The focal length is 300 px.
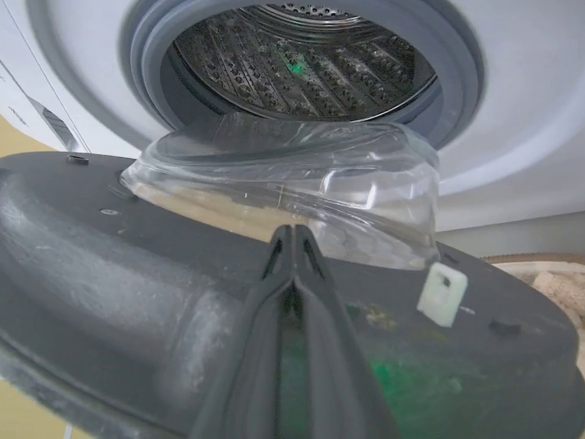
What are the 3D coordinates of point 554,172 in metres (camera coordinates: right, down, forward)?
(0.288, -0.052, 0.324)

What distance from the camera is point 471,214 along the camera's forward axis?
0.488 m

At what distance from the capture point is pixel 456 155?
0.334m

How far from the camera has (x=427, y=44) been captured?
7.87 inches

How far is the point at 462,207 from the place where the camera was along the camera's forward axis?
1.492ft

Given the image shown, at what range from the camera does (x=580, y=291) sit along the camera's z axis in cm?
37.5

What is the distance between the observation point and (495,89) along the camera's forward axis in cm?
23.1

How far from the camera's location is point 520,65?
0.205 meters

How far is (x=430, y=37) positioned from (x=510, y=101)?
100 millimetres

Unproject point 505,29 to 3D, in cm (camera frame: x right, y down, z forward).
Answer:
(13.3, -11.8, 18.2)

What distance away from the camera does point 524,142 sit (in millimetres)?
285

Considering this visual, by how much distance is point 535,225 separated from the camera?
48.9 centimetres

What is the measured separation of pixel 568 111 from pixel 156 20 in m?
0.315

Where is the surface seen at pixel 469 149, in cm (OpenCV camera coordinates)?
(18.9, -7.5, 31.9)

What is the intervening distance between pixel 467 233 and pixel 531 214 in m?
0.132
